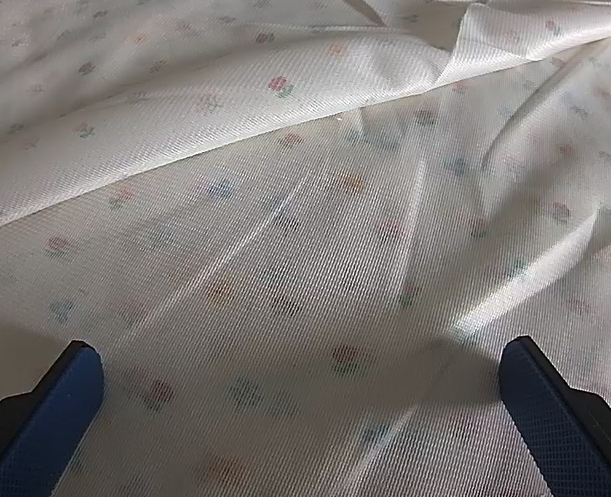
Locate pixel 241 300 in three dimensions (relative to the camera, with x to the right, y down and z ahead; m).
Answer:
(-0.016, 0.014, 0.127)

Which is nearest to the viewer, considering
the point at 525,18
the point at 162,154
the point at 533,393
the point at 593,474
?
the point at 593,474

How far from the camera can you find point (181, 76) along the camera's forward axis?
0.494 ft

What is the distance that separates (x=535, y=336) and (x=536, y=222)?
0.04 metres

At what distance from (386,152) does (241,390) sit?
85mm

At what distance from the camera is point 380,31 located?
0.17 m

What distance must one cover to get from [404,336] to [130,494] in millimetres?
77

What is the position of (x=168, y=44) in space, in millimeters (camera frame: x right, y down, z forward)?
(-55, -81, 180)

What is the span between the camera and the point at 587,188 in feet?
0.47

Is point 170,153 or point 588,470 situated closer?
point 588,470

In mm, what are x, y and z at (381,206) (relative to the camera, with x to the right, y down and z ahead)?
(22, -12, 142)

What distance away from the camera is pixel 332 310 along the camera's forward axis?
0.12m

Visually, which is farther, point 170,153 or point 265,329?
point 170,153

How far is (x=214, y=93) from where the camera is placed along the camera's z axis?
0.477ft

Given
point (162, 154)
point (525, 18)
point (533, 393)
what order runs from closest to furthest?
point (533, 393) < point (162, 154) < point (525, 18)

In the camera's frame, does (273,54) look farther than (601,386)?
Yes

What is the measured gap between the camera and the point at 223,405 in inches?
4.43

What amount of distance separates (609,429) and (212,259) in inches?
4.12

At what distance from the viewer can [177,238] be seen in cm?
13.6

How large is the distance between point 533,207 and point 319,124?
74 mm

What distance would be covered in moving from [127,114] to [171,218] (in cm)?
3.5

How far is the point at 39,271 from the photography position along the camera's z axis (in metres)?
0.13

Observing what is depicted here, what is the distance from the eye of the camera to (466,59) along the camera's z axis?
165mm
